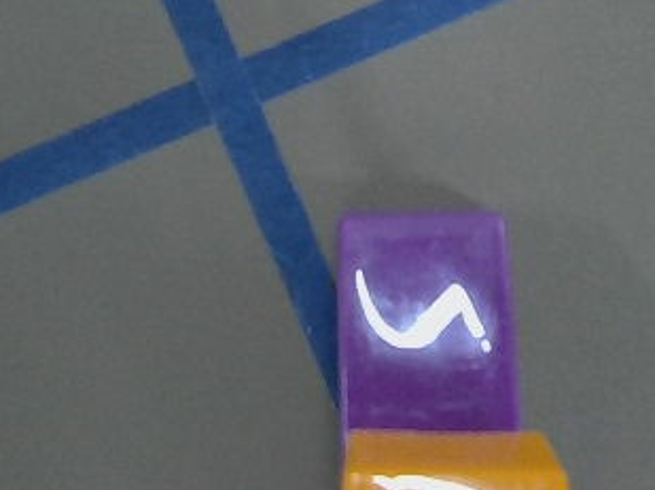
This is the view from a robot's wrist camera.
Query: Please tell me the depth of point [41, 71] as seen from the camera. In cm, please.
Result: 19.9 centimetres
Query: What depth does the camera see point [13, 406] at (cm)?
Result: 20.6 centimetres
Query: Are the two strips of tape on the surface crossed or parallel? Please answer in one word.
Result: Crossed
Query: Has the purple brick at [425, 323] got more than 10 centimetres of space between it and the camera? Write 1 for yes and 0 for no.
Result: 1
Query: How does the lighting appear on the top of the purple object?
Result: Bright, overexposed white glare
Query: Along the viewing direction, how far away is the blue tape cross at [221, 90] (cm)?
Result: 19.9 centimetres
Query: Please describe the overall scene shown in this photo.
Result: A plain grey surface is marked with two strips of blue tape that intersect toward the upper left. A glossy purple block-like object lies to the right of centre, covering part of one strip. A shiny orange object is partly visible at the bottom edge, directly next to the purple one.
